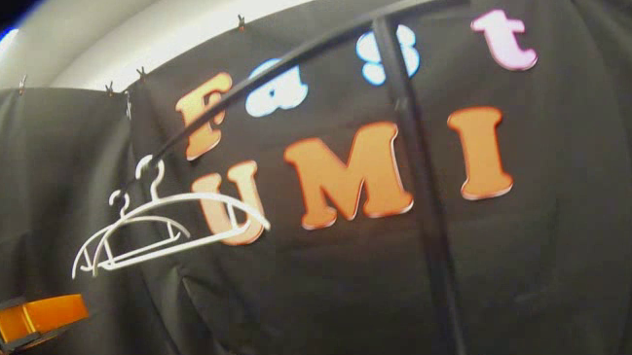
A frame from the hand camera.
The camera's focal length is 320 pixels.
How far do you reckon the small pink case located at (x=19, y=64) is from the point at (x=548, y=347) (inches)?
I'd need a view that shows the small pink case, and this one doesn't.
what is distance of the point at (x=561, y=107) to the camera
Give it in inches.
It's roughly 31 inches from the lens.
